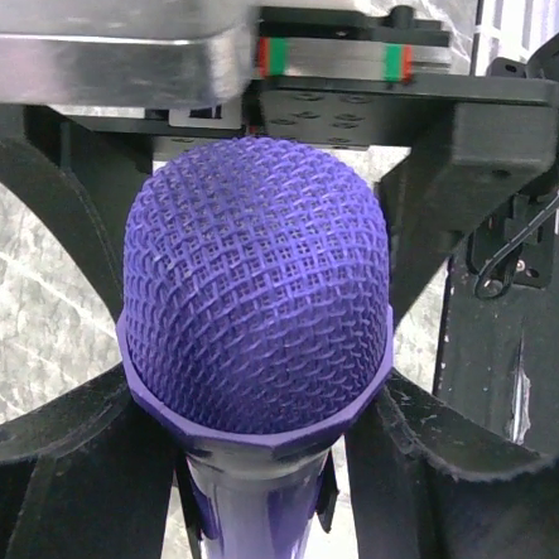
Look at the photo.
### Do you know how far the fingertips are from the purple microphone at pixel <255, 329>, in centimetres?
7.0 centimetres

